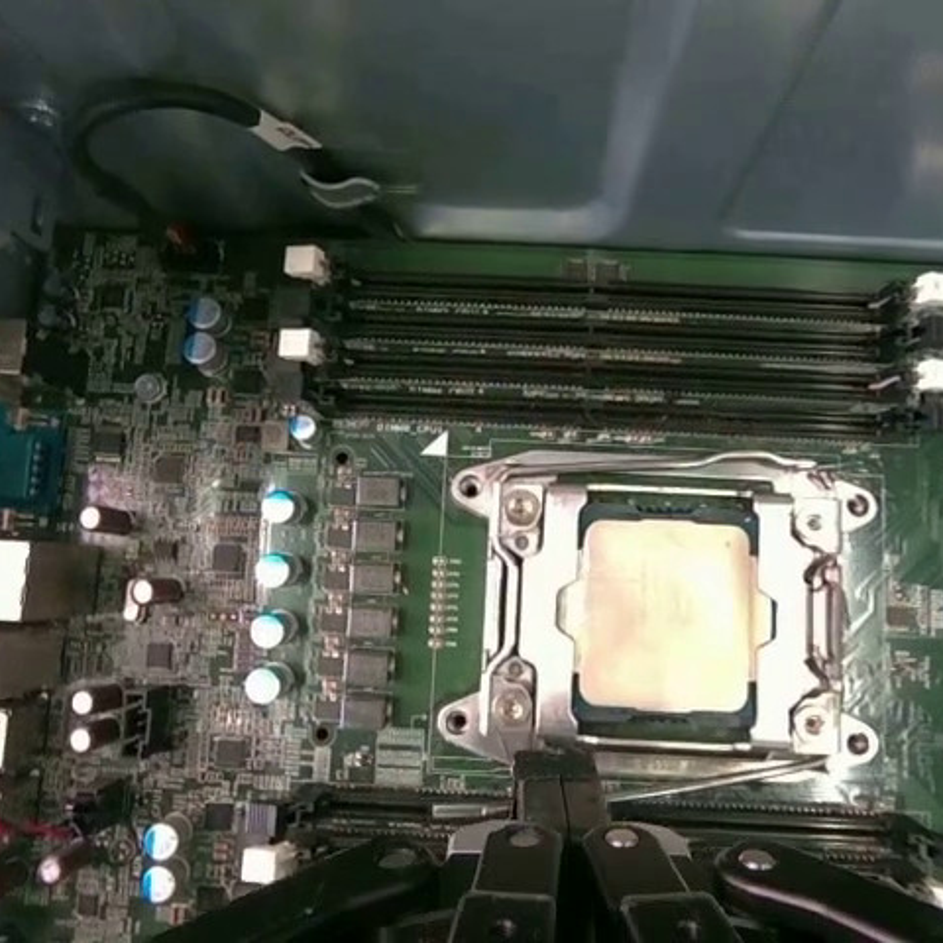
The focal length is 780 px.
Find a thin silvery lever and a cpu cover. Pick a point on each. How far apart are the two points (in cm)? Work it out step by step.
Thin silvery lever: at (721, 782), depth: about 17.9 cm
Cpu cover: at (535, 633), depth: about 18.0 cm
Difference in the image plane: about 5.5 cm
Depth difference = 18.0 - 17.9 = 0.1 cm
Distance = sqrt(difference in the image plane^2 + depth difference^2) = sqrt(5.5^2 + 0.1^2) = 5.5 cm
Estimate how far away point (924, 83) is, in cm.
13.1
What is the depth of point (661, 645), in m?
0.177
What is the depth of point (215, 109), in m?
0.145
